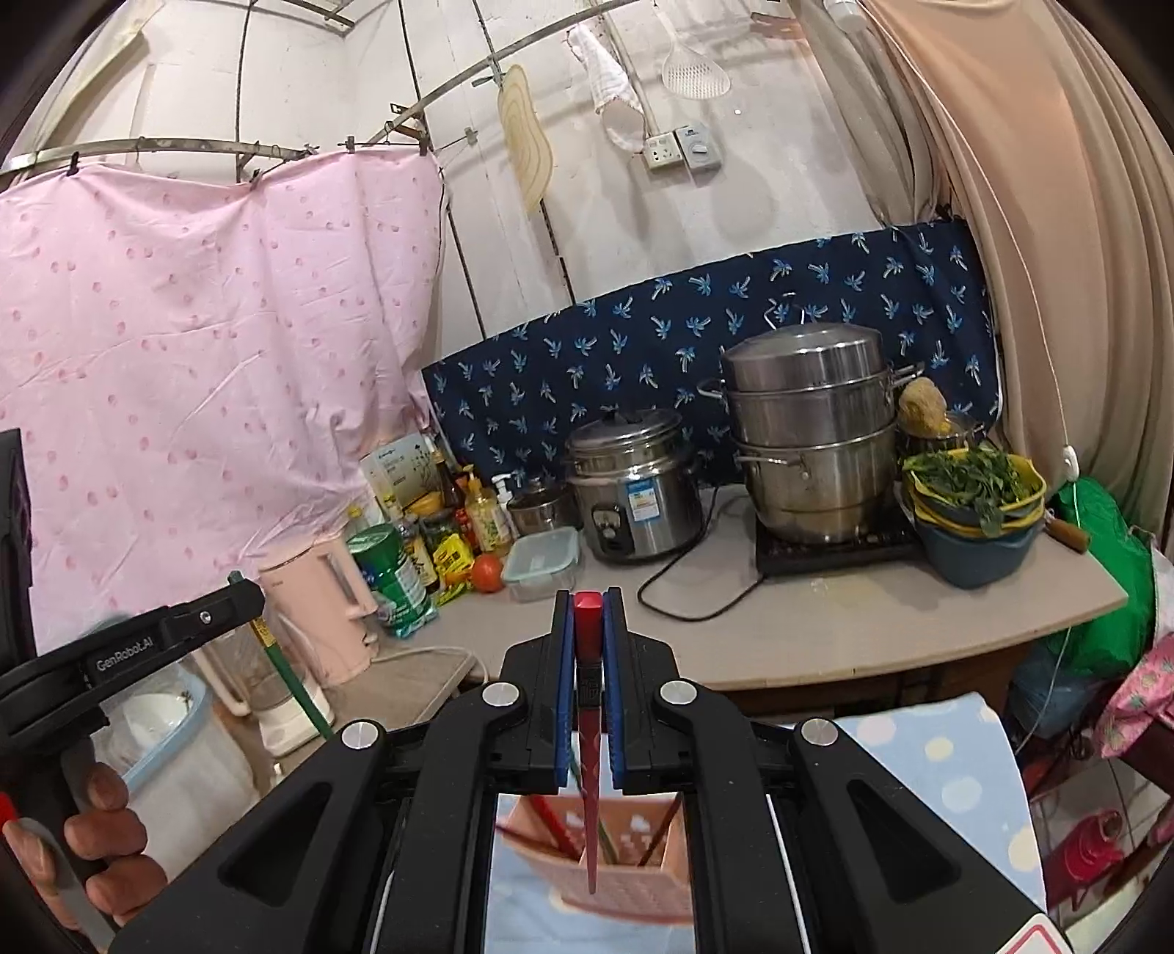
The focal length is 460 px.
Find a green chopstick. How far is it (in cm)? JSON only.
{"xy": [258, 627], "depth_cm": 16.8}
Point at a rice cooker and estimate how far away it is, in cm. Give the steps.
Pixel: (629, 468)
Edge pixels: (575, 492), (693, 476)
Size in the image = √((693 − 575)² + (492 − 476)²) = 119 px
Actual size ≈ 22.7 cm
Distance = focal length × actual size ÷ size in the image = 460 × 22.7 ÷ 119 = 87.7 cm
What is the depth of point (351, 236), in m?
0.881
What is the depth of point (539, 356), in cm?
108.7
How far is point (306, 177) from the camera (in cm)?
75.8
